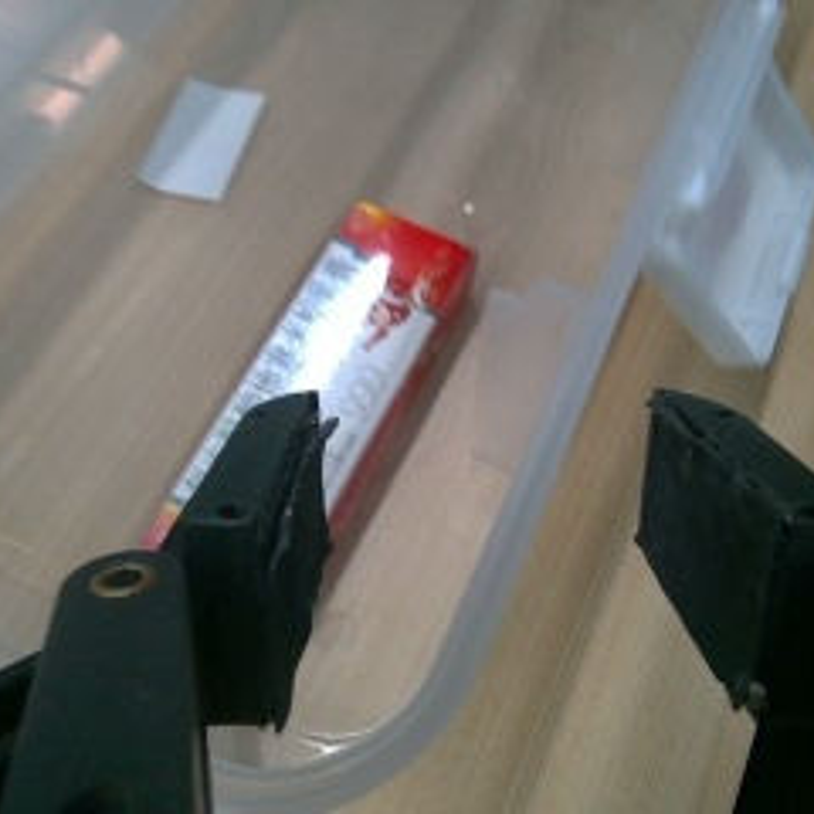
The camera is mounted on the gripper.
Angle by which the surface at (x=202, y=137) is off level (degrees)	1 degree
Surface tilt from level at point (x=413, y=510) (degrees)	0 degrees
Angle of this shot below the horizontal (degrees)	67 degrees
